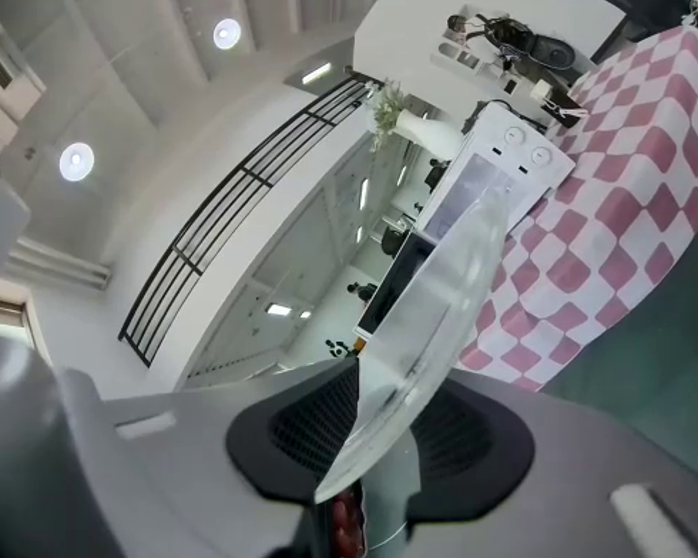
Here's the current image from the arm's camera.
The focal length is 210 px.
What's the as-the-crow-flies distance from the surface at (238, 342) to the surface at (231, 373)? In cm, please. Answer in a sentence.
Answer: The vector from the surface at (238, 342) to the surface at (231, 373) has a length of 81.5 cm.
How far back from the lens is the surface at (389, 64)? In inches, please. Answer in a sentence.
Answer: The distance between the lens and the surface at (389, 64) is 97.8 in.
